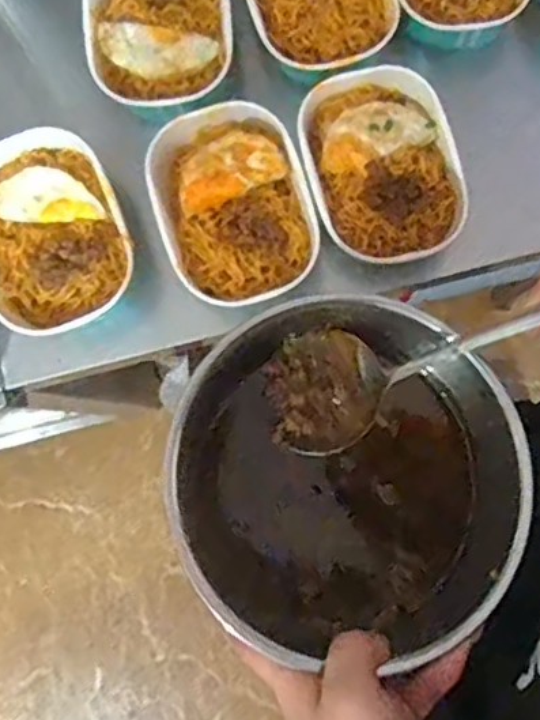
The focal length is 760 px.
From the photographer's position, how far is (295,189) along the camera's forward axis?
50.9 centimetres

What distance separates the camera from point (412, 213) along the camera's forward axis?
502 millimetres

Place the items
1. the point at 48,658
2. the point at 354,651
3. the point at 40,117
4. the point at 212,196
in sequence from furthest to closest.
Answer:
the point at 48,658
the point at 40,117
the point at 212,196
the point at 354,651

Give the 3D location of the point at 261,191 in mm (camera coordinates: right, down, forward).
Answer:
(-5, -115, 511)

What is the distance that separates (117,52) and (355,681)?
0.42 meters

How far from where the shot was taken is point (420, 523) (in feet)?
1.41

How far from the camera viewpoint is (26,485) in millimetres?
1270

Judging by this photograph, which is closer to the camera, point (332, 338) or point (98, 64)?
point (332, 338)

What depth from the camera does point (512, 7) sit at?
0.51 m

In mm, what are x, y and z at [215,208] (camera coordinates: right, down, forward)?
(-36, -103, 512)

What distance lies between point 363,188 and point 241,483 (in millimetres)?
210

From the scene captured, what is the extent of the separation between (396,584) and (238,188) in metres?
0.26

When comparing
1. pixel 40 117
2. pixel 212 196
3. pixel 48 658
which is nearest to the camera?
pixel 212 196

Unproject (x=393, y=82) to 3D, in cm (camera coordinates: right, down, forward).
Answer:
(8.7, -19.5, 51.1)

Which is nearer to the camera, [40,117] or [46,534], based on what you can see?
[40,117]

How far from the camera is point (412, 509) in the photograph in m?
0.43

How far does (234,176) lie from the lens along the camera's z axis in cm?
50.2

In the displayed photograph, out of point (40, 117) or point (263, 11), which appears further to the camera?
point (40, 117)

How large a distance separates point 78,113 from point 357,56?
1.100 ft

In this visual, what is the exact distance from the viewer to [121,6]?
52.5cm

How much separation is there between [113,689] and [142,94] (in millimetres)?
1000

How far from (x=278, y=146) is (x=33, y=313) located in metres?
0.20

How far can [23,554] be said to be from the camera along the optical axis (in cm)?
127.4
